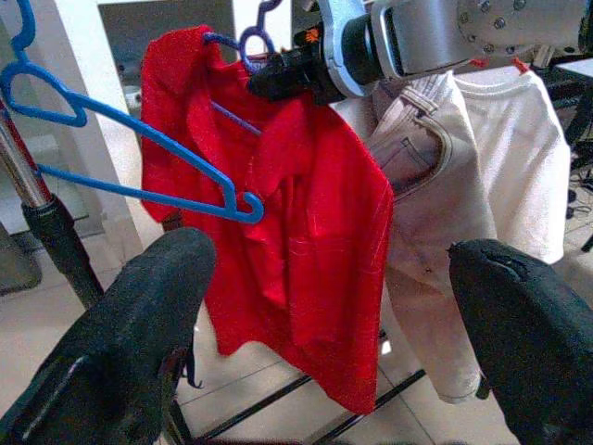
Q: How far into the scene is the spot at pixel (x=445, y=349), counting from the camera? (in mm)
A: 499mm
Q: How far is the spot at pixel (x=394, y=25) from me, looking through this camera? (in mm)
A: 249mm
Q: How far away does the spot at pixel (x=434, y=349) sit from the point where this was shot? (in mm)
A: 515mm
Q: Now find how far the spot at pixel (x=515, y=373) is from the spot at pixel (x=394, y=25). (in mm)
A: 241mm
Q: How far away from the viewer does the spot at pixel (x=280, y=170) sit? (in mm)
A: 377mm
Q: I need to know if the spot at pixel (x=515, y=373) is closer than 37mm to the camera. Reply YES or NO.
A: NO
